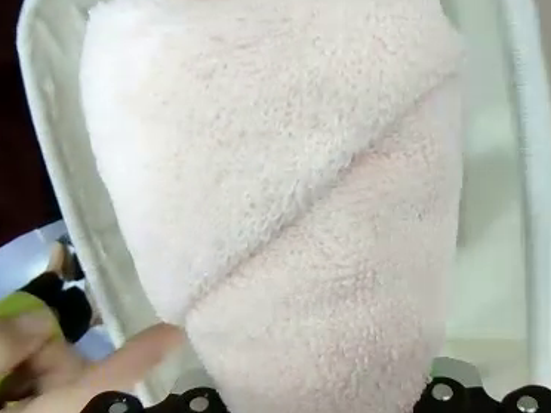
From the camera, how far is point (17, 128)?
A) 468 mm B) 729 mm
A) 468 mm
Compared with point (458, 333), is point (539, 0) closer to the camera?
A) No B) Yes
B) Yes
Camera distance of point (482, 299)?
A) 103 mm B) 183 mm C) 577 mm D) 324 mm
D) 324 mm
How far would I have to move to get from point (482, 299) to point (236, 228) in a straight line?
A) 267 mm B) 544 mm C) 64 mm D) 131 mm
A) 267 mm
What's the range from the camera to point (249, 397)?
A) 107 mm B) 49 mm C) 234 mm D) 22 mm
A) 107 mm
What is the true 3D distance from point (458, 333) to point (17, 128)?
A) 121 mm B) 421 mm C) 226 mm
B) 421 mm
